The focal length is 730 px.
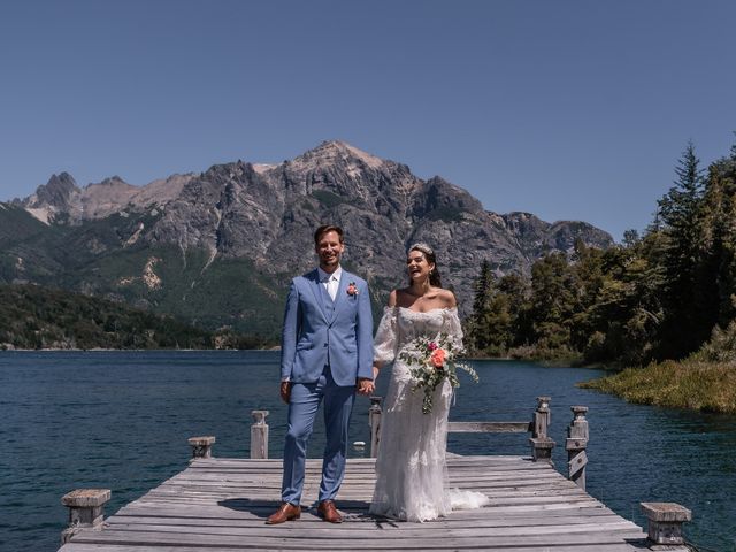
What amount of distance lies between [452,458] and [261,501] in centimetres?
480

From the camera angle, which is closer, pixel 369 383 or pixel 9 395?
pixel 369 383

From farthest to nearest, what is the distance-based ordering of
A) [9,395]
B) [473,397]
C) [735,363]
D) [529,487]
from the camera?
[9,395] → [473,397] → [735,363] → [529,487]

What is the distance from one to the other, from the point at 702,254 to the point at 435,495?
5434 centimetres

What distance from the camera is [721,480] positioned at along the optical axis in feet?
69.2

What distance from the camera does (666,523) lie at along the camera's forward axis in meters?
7.52

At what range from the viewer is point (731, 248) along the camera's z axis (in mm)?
51250

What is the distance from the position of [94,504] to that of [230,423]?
3804 cm

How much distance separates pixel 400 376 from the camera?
9203mm

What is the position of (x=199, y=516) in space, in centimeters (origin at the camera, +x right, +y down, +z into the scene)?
(-208, 298, 902)

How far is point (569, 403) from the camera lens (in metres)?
47.5

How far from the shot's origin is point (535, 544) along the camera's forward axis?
7.82 meters

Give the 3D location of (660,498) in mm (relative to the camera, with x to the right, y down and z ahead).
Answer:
(7668, 5830, 19125)

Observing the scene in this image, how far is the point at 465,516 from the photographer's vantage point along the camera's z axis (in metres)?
9.11

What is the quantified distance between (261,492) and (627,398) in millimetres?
38506

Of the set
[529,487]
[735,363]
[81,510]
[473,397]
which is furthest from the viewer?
[473,397]

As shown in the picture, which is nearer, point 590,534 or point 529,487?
point 590,534

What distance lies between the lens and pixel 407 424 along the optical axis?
9.27 meters

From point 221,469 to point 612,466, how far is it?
1586cm

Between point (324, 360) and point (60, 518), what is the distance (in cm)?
1473

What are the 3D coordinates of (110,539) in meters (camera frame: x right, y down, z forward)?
(-2.78, 2.85, 7.89)

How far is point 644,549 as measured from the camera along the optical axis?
7668mm

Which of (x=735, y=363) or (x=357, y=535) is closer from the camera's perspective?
(x=357, y=535)
